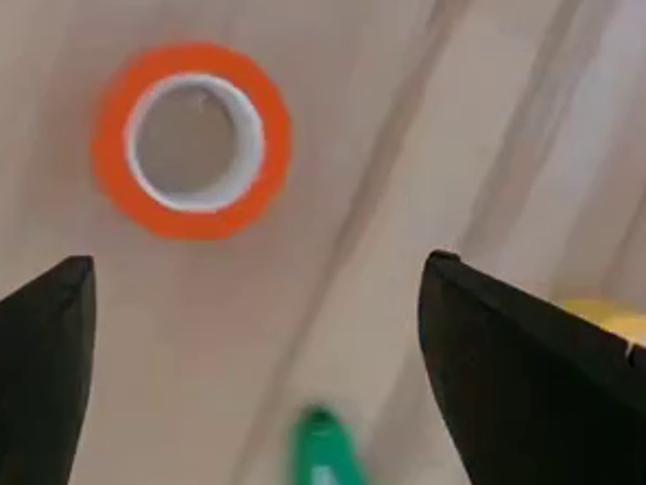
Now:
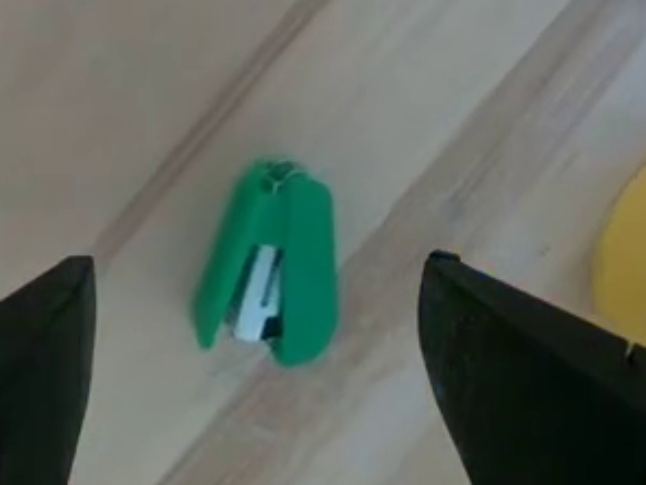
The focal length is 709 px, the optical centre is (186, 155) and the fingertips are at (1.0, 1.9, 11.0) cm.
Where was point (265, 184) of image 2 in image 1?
[311, 430]
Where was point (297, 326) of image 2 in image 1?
out of view
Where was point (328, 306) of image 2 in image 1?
out of view
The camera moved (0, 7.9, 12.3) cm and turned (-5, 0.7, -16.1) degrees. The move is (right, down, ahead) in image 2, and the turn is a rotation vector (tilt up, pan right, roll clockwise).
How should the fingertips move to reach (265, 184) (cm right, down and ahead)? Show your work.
Match in image 1: (311, 430)
Lens distortion: small
With the camera's turn undone = (311, 430) rotated by (5, -0.7, 16.1) degrees = (228, 383)
Disparity in y = 383 - 184 = 199 px
Pixels from centre = 383 - 155 = 228 px
Depth = (focal length × move down - pixels from centre × move ahead) / disparity = (709 × 7.9 - 228 × 12.3) / 199 = (5601.1 - 2804.4) / 199 = 2796.7 / 199 = 14.1 cm
Right of the camera = (x - centre x) × depth / focal length = (265 - 186) × 14.1 / 709 = 1.6 cm
Down from the camera = (y - centre y) × depth / focal length = (184 - 155) × 14.1 / 709 = 0.6 cm
Offset = (right, down, depth) - fingertips = (1.6, 0.6, 14.1) - (1.0, 1.9, 11.0) = (0.6, -1.3, 3.1) cm
Between the fingers? no
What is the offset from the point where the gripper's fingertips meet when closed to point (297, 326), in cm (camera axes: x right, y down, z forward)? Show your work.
Match in image 1: out of view, so can't triangulate
Depth by eye ≈ 13.8 cm
Right of the camera = (x - centre x) × depth / focal length = (297 - 186) × 13.8 / 709 = 2.2 cm
Down from the camera = (y - centre y) × depth / focal length = (326 - 155) × 13.8 / 709 = 3.3 cm
Offset = (right, down, depth) - fingertips = (2.2, 3.3, 13.8) - (1.0, 1.9, 11.0) = (1.2, 1.4, 2.8) cm
Between the fingers? no
